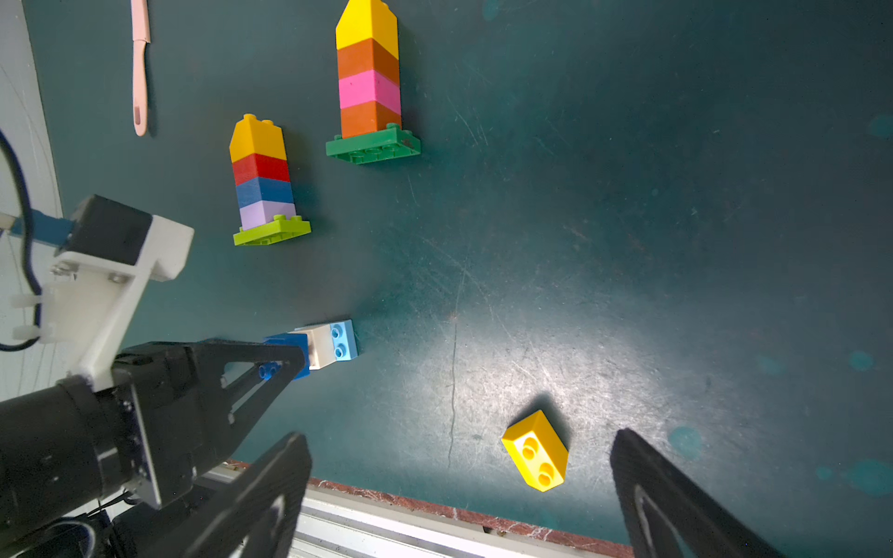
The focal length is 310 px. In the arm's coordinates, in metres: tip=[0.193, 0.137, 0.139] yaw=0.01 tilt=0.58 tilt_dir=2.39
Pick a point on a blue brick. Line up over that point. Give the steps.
Blue brick: at (342, 328)
Going straight down, the gripper lands at: (537, 340)
Error right in the picture ≈ -0.163 m
Error up in the picture ≈ -0.007 m, ignoring height (the point only appears above the landing spot because of the viewpoint)
Picture right, in the arm's axes = (cos(yaw), sin(yaw)) = (cos(0.01), sin(0.01)) = (1.000, 0.010)
Picture up, in the arm's axes = (-sin(yaw), cos(yaw)) = (-0.010, 1.000)
Move = error right * picture right + error up * picture up = -0.163 * (1.000, 0.010) + (-0.007) * (-0.010, 1.000) = (-0.163, -0.009) m
Goal = tip + move = (0.193, 0.137) + (-0.163, -0.009) = (0.030, 0.128) m
Distance to move = sqrt((-0.163)^2 + (-0.009)^2) = 0.163 m
Lined up to begin with (within 0.02 m)? 0.163 >= 0.02, so no
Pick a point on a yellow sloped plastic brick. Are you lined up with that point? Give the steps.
Yellow sloped plastic brick: at (370, 22)
Going straight down, the gripper lands at: (537, 340)
Error right in the picture ≈ -0.109 m
Error up in the picture ≈ 0.200 m
Picture right, in the arm's axes = (cos(yaw), sin(yaw)) = (cos(0.01), sin(0.01)) = (1.000, 0.010)
Picture up, in the arm's axes = (-sin(yaw), cos(yaw)) = (-0.010, 1.000)
Move = error right * picture right + error up * picture up = -0.109 * (1.000, 0.010) + 0.200 * (-0.010, 1.000) = (-0.111, 0.199) m
Goal = tip + move = (0.193, 0.137) + (-0.111, 0.199) = (0.082, 0.336) m
Distance to move = sqrt((-0.111)^2 + 0.199^2) = 0.228 m
Lined up (within 0.02 m)? 0.228 >= 0.02, so no
